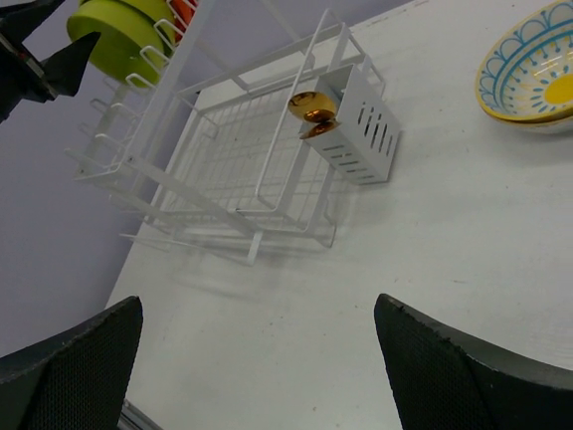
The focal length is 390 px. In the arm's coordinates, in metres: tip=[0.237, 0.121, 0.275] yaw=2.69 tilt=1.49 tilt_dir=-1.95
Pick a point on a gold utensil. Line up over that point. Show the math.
Gold utensil: pixel (312, 107)
Spot straight below the gripper: (482, 402)
Gap right in the image ≈ -0.025 m
Gap up in the image ≈ 0.226 m
Image right, in the arm's axes = (cos(yaw), sin(yaw)) = (cos(2.69), sin(2.69)) = (-0.900, 0.436)
Image up, in the arm's axes = (-sin(yaw), cos(yaw)) = (-0.436, -0.900)
Move = gap right · image right + gap up · image up = -0.025 · (-0.900, 0.436) + 0.226 · (-0.436, -0.900) = (-0.076, -0.214) m
New position = tip + move = (0.237, 0.121) + (-0.076, -0.214) = (0.161, -0.093) m
Length of the move = √((-0.076)² + (-0.214)²) = 0.227 m
Lined up before the move (within 0.02 m)? 0.227 ≥ 0.02, so no
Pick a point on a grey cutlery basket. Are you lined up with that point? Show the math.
Grey cutlery basket: pixel (364, 139)
Spot straight below the gripper: (482, 402)
Gap right in the image ≈ -0.023 m
Gap up in the image ≈ 0.263 m
Image right, in the arm's axes = (cos(yaw), sin(yaw)) = (cos(2.69), sin(2.69)) = (-0.900, 0.436)
Image up, in the arm's axes = (-sin(yaw), cos(yaw)) = (-0.436, -0.900)
Move = gap right · image right + gap up · image up = -0.023 · (-0.900, 0.436) + 0.263 · (-0.436, -0.900) = (-0.094, -0.247) m
New position = tip + move = (0.237, 0.121) + (-0.094, -0.247) = (0.143, -0.126) m
Length of the move = √((-0.094)² + (-0.247)²) = 0.264 m
Lined up (within 0.02 m)? 0.264 ≥ 0.02, so no
